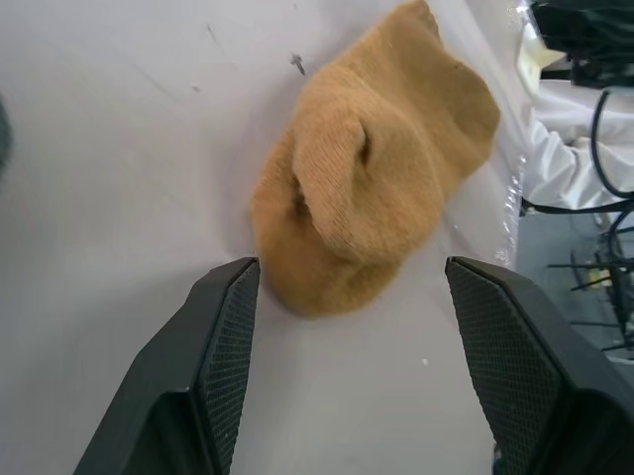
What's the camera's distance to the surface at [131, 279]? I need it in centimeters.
8.7

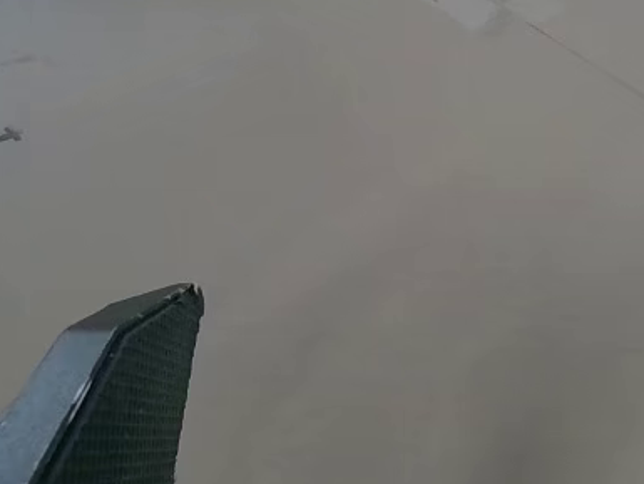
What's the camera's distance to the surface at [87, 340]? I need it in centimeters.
7.5

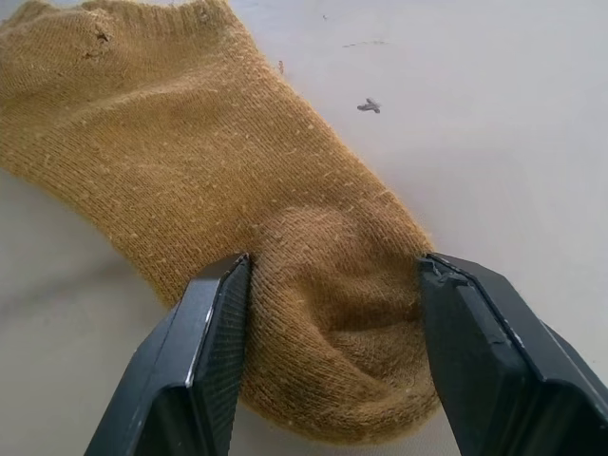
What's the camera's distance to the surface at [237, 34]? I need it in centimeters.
13.0

